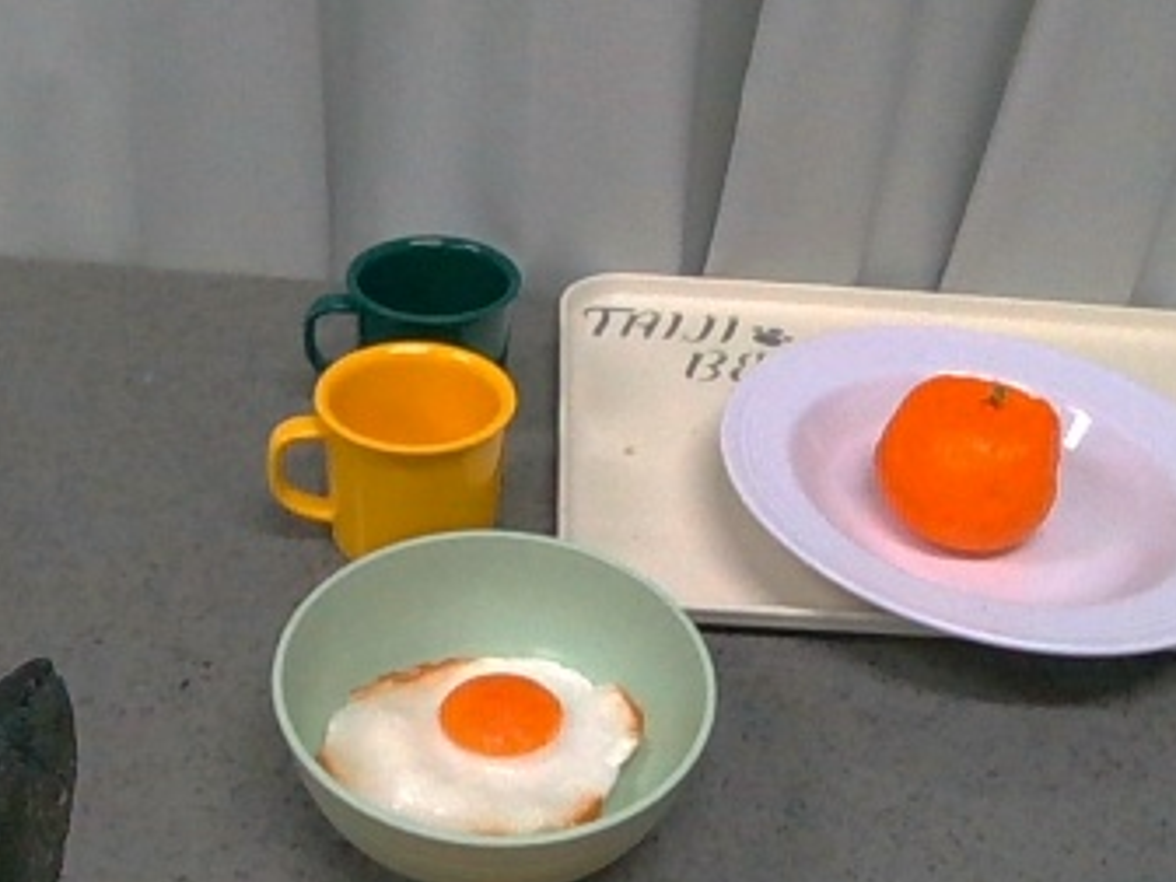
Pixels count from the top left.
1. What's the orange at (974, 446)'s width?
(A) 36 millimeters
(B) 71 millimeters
B
